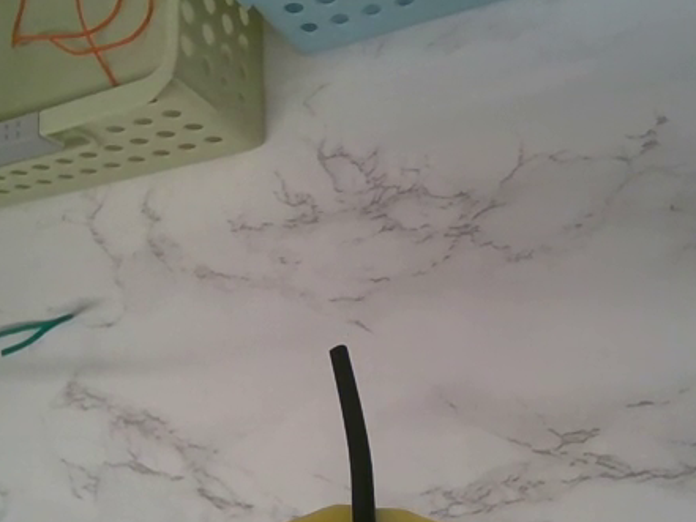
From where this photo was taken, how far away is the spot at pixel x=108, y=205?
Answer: 33.8 cm
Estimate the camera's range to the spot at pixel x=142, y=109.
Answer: 25.0 cm
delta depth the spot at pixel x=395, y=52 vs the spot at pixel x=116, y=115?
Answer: 5.1 cm
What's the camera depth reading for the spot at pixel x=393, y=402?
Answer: 25.6 cm
